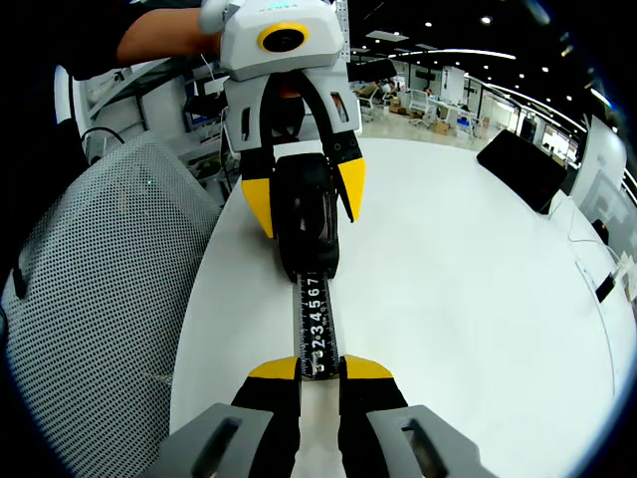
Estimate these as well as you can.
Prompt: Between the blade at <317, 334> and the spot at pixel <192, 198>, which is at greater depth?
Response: the spot at pixel <192, 198>

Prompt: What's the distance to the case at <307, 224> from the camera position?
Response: 0.139 meters

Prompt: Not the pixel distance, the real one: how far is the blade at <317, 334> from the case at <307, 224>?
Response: 0.073 meters

